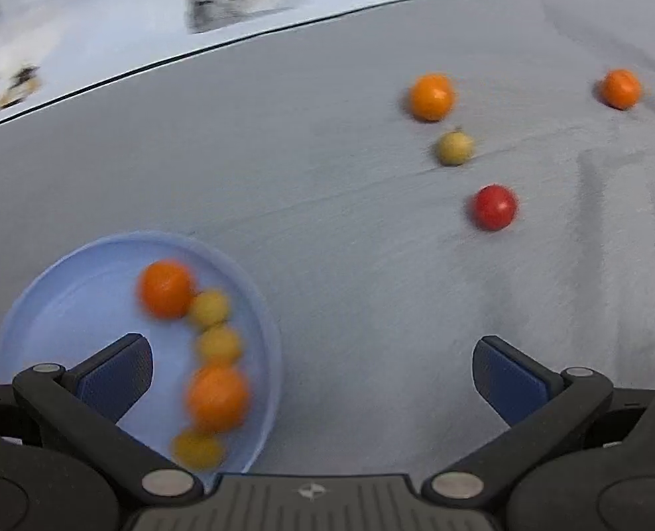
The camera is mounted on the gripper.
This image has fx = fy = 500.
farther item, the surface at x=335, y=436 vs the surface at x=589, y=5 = surface at x=589, y=5
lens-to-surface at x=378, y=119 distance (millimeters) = 376
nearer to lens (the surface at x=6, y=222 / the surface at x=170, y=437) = surface at x=170, y=437
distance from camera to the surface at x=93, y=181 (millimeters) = 370
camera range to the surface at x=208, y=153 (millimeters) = 373
